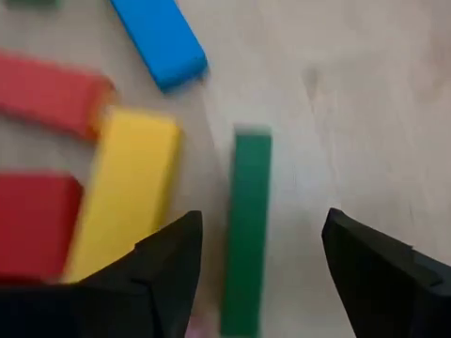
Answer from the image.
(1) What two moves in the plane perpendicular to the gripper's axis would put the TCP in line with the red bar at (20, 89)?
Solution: Shift it 3.8 inches left and 1.7 inches up.
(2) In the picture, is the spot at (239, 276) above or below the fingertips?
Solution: In the picture, the spot at (239, 276) is below the fingertips.
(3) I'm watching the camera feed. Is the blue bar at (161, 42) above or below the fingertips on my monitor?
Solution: In the image, the blue bar at (161, 42) is above the fingertips.
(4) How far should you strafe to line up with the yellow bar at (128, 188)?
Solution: Just about 2.1 inches left.
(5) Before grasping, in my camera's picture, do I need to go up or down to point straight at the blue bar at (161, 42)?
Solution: Move up in the image.
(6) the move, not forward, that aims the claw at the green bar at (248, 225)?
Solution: I'd say 0.2 inches left and 0.3 inches down.
